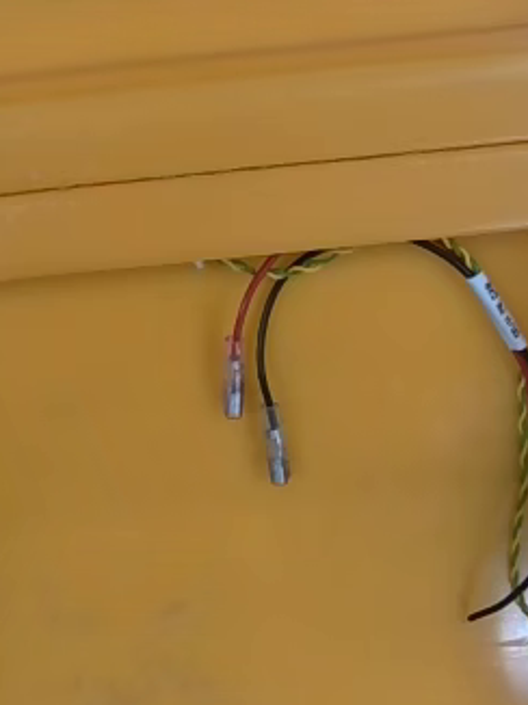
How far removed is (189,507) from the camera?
0.238m

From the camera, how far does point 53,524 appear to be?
0.235 metres

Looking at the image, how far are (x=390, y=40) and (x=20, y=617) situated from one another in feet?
0.607

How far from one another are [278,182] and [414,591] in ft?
0.494

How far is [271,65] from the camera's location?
0.199m

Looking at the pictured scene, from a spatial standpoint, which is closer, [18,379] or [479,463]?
[18,379]

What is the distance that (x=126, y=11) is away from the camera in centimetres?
19.8

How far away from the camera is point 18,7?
194 millimetres

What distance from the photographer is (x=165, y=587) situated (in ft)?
0.804

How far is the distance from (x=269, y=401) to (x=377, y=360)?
0.101ft

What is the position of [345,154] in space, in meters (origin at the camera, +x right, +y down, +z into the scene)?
(0.014, -0.034, 0.150)

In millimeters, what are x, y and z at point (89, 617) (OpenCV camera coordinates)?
(-51, 78, 245)

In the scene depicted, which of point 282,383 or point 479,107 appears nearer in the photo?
point 479,107

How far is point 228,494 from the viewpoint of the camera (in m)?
0.238

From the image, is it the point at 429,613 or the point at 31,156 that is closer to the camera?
the point at 31,156

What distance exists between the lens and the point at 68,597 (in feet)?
0.795

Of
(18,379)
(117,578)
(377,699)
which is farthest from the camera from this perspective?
(377,699)

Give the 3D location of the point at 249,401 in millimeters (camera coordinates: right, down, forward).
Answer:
(-4, 13, 231)

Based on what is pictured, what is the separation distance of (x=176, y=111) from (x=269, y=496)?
0.415 ft

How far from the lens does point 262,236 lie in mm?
152

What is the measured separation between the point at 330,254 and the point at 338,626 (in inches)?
4.41

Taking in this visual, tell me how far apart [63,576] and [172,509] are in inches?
1.49

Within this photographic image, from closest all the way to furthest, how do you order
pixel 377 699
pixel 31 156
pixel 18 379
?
pixel 31 156 → pixel 18 379 → pixel 377 699
